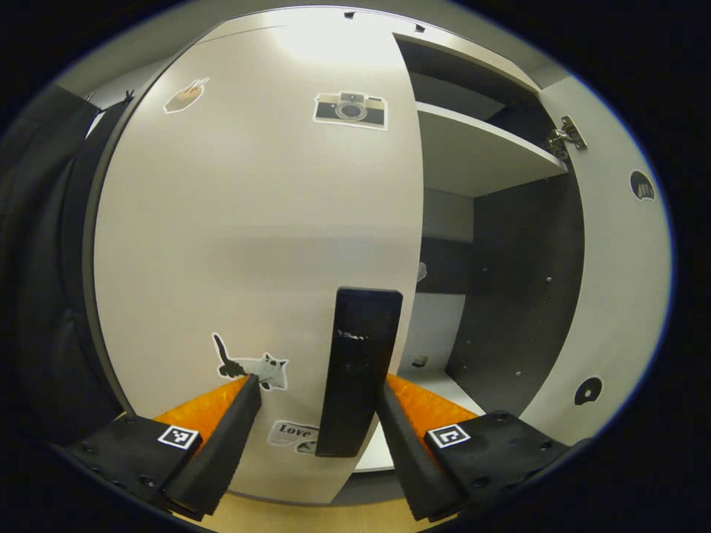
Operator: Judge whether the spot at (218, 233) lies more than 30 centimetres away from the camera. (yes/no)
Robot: no
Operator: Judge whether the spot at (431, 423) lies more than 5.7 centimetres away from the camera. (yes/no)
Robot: yes
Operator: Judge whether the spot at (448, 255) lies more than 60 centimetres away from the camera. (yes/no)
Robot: no
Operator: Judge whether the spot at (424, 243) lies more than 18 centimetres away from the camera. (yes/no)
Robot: yes
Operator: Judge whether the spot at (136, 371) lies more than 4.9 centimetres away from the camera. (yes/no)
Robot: yes
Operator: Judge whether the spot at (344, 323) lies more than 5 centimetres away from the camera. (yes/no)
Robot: yes
